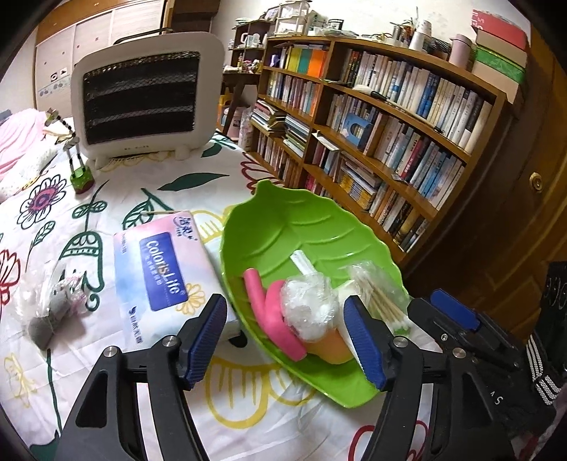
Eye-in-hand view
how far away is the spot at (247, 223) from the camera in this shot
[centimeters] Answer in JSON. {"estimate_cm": 23.5}
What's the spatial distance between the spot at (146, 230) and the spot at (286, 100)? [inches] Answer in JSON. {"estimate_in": 59.5}
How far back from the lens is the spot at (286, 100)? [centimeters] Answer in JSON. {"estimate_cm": 131.6}
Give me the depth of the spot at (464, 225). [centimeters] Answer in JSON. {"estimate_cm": 68.7}
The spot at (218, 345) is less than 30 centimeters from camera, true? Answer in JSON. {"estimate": true}
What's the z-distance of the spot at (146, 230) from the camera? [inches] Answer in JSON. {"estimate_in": 6.8}
